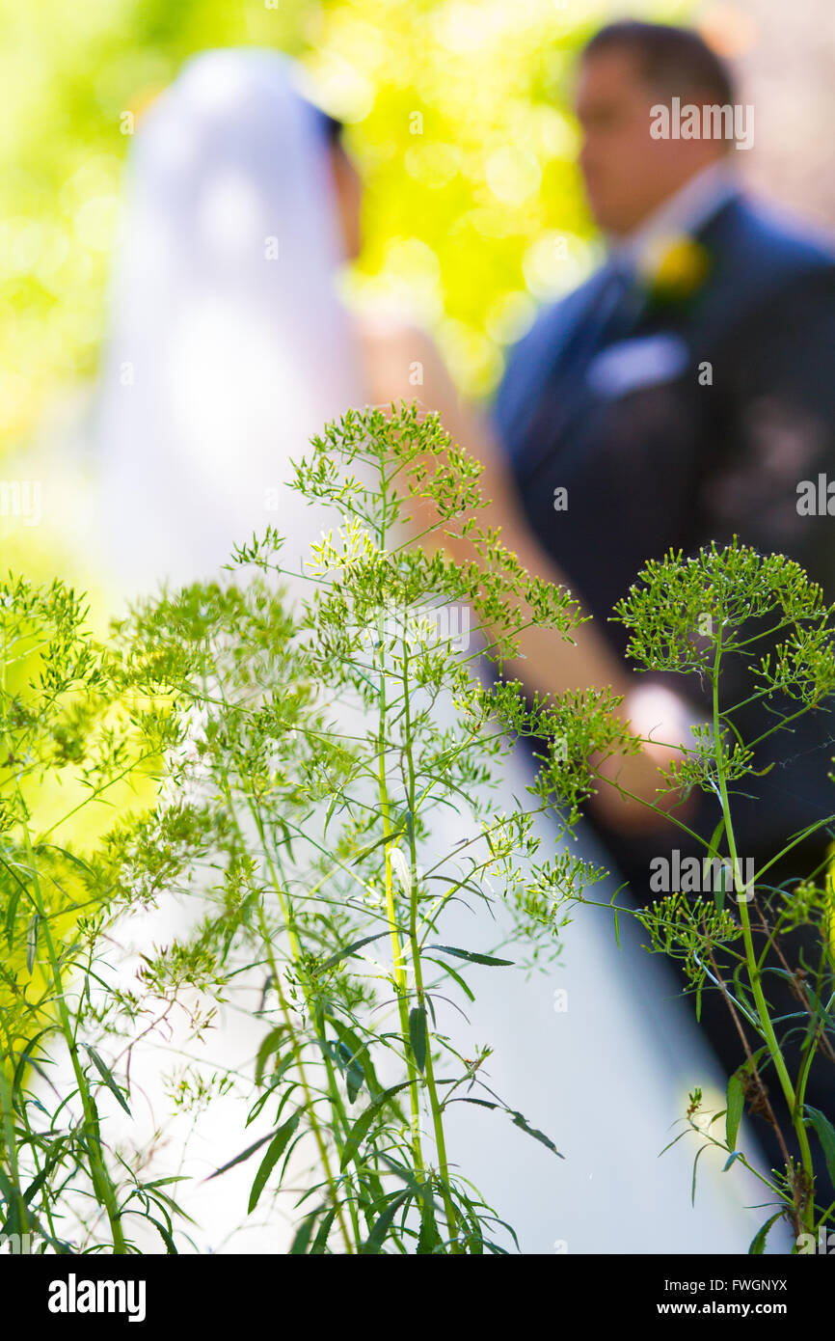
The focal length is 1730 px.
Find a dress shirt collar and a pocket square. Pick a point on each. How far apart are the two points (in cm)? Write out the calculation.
Dress shirt collar: at (677, 215), depth ≈ 185.4 cm
Pocket square: at (636, 365), depth ≈ 187.1 cm
Difference across the image ≈ 16.3 cm
Depth difference = 187.1 - 185.4 = 1.7 cm
Distance = √(difference across the image² + depth difference²) = √(16.3² + 1.7²) = 16.4 cm
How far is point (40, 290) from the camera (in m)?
1.864
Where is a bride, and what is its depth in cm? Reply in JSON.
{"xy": [226, 477], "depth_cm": 187.4}
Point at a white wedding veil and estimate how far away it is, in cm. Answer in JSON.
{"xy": [220, 323], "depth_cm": 187.2}
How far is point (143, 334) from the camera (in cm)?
186.9
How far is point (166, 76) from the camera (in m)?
1.859
